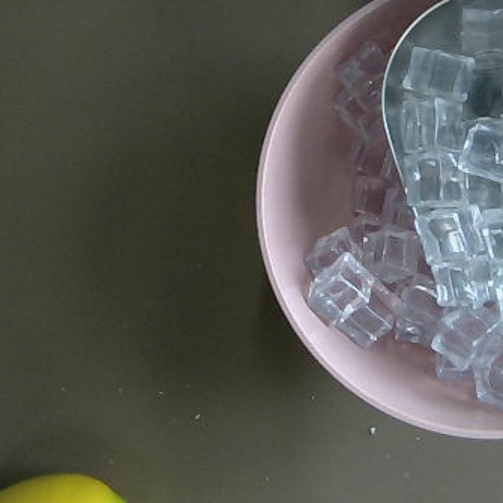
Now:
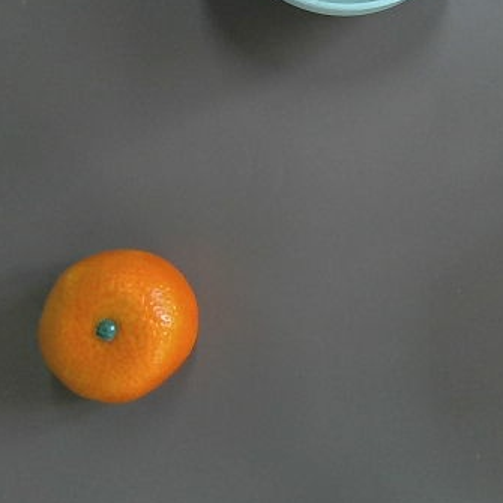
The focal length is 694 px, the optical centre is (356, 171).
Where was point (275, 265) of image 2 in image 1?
out of view
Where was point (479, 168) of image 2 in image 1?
[167, 60]
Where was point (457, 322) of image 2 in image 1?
[126, 199]
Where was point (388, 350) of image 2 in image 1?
[59, 217]
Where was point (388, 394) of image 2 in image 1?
[53, 256]
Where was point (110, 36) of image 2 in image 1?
out of view
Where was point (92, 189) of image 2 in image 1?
out of view
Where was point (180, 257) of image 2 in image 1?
out of view
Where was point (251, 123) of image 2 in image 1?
out of view
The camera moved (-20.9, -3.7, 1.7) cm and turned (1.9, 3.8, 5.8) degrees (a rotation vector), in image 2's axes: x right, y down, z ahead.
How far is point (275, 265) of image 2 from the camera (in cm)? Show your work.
Same point in image 1: out of view, so can't triangulate
Depth ≈ 37.1 cm
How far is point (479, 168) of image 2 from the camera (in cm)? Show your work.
Same point in image 1: (167, 60)
Lens distortion: small
With the camera's turn undone = (167, 60) rotated by (-1.9, -3.8, -5.8) degrees = (108, 104)
Disparity in x = 108 − 479 = -371 px
Pixels from centre = 108 − 356 = -248 px
Depth = (focal length × move right − pixels from centre × move ahead) / disparity = (694 × (-20.9) − (-248) × 1.7) / (-371) = (-14504.6 − (-421.6)) / (-371) = -14083 / (-371) = 38.0 cm
